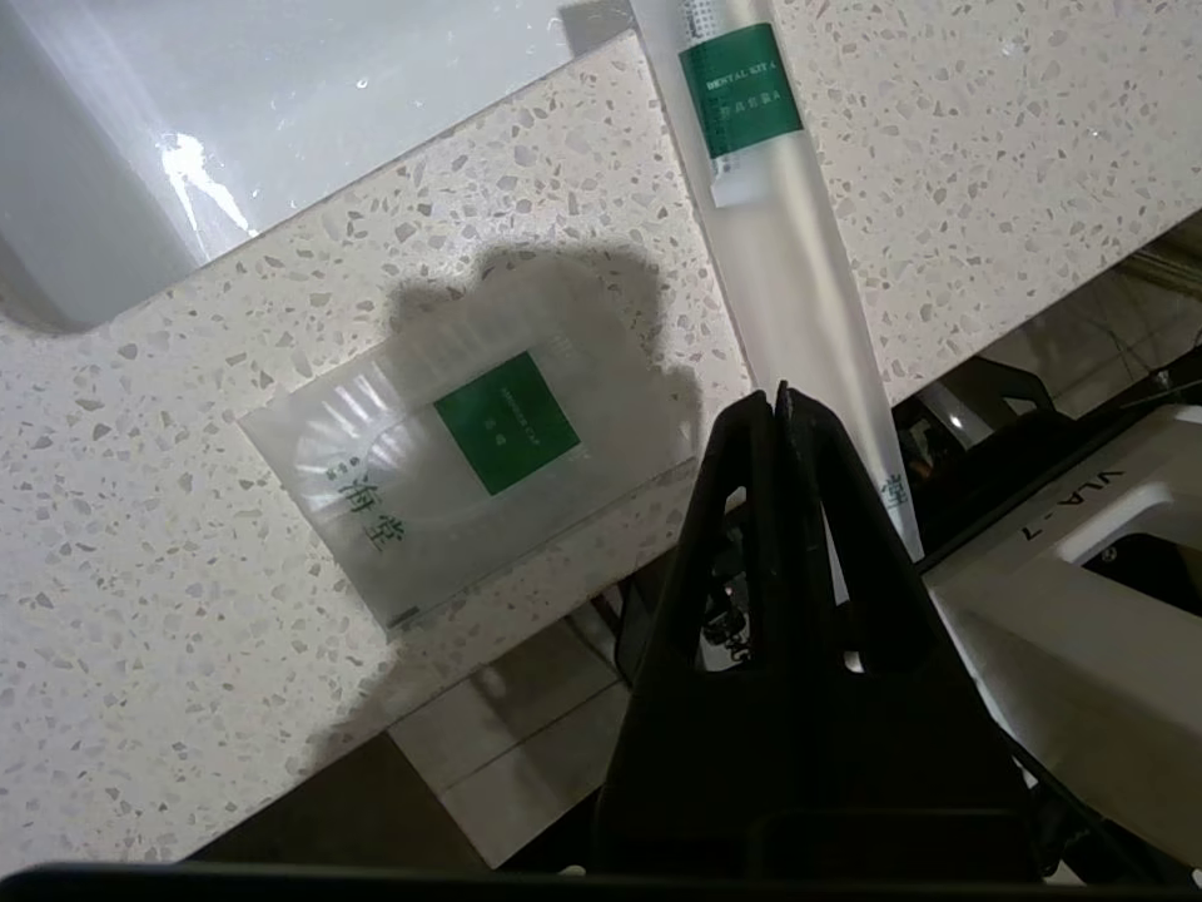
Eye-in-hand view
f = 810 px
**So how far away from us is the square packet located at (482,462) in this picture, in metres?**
0.219 m.

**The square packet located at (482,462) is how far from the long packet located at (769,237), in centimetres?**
10.0 cm.

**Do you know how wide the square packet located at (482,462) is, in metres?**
0.069 m.

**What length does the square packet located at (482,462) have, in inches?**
3.9 in.

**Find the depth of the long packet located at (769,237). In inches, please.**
8.9 in.

